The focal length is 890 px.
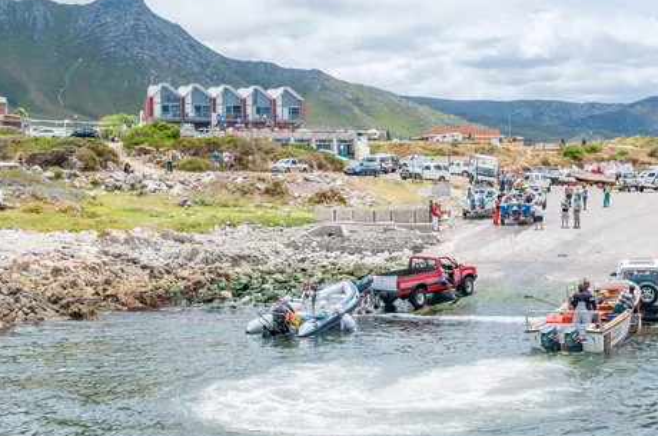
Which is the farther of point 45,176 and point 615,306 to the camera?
point 45,176

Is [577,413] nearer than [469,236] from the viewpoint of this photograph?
Yes

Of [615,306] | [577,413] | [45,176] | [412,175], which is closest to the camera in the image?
[577,413]

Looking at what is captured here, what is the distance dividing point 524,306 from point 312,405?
46.5 ft

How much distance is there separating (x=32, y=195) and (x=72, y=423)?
1363 inches

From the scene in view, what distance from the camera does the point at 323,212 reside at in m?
53.8

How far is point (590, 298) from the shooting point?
27.0 meters

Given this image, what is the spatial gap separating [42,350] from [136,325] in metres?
4.52

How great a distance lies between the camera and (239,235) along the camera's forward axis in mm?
48465

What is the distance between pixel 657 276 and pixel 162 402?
1754 cm

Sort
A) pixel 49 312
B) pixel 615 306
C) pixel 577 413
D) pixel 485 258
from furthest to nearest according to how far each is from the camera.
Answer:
pixel 485 258
pixel 49 312
pixel 615 306
pixel 577 413

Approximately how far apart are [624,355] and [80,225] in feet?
95.6

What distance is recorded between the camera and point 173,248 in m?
42.9

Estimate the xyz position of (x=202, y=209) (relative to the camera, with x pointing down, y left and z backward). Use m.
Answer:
(-0.54, 7.98, -56.38)

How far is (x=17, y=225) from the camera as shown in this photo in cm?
4433

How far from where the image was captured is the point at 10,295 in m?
32.9

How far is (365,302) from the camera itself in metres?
33.5

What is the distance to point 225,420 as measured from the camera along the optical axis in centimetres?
2043

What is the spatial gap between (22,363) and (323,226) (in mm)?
25680

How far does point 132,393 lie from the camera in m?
22.9

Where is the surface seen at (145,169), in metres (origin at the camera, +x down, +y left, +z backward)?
(-4.02, 15.19, -74.08)

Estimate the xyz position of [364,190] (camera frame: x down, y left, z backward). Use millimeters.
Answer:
(-2011, -2598, -65758)

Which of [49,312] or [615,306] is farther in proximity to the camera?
[49,312]
